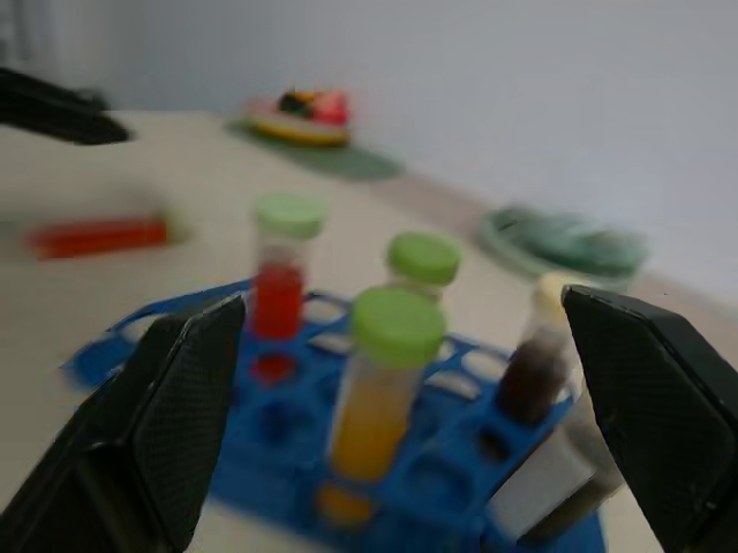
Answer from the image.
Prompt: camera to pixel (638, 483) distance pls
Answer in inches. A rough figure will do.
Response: Looks like 3 in.

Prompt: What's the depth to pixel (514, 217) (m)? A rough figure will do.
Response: About 0.54 m.

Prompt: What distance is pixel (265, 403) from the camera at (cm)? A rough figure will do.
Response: The depth is 20 cm.

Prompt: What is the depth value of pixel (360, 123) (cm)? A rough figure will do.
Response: 81 cm from the camera.

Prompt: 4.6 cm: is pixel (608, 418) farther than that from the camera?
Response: Yes.

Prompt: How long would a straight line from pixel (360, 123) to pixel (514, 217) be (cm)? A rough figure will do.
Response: Just about 38 cm.

